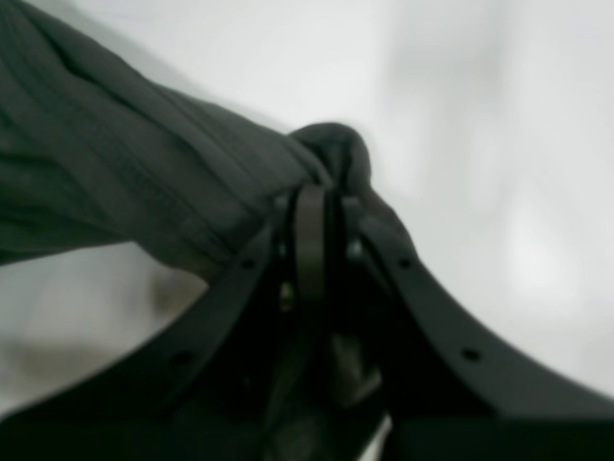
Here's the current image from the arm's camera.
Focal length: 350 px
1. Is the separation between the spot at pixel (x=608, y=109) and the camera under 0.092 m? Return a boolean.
false
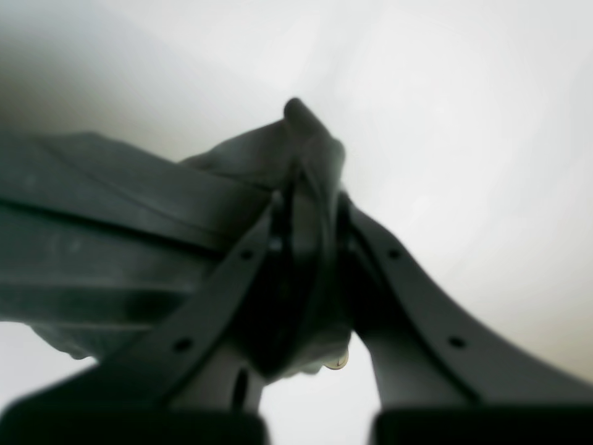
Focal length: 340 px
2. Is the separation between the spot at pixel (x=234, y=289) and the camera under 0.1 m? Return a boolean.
true
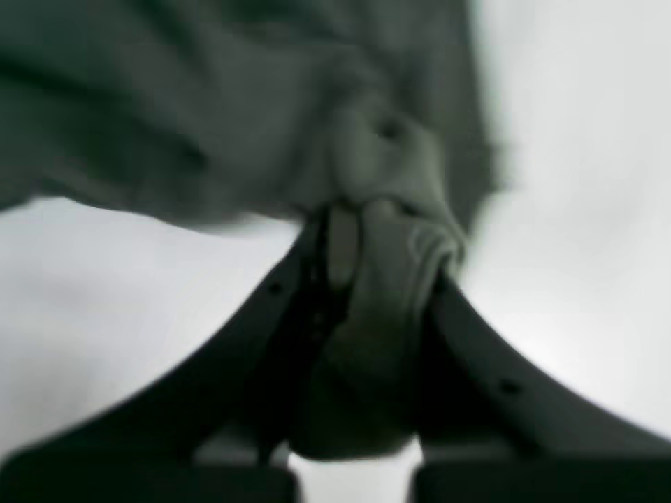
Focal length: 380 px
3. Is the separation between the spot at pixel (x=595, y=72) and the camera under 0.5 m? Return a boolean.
true
